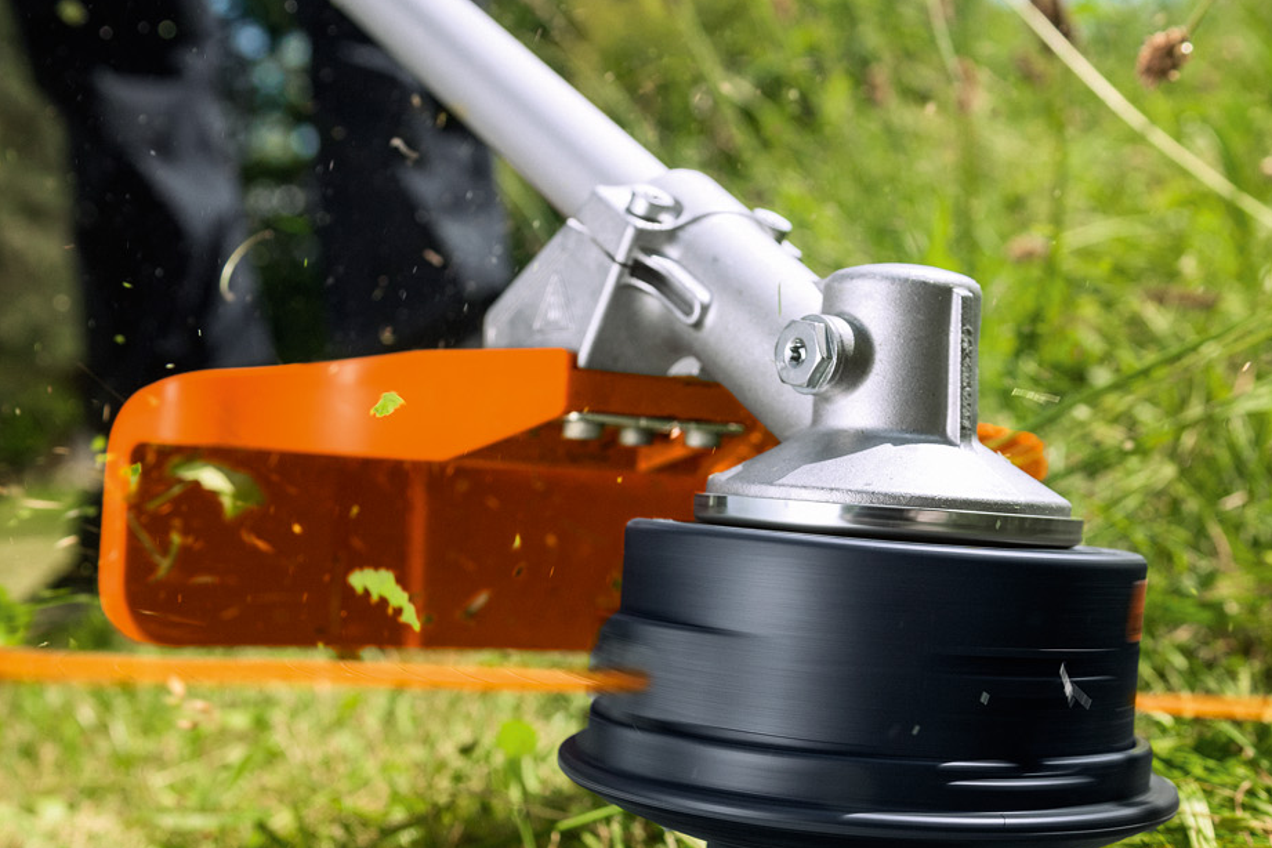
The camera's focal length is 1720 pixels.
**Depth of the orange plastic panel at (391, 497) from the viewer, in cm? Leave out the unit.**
40.9

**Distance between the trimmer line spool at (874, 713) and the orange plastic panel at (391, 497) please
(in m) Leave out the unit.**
0.159

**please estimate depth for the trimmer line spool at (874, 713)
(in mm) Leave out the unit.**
299

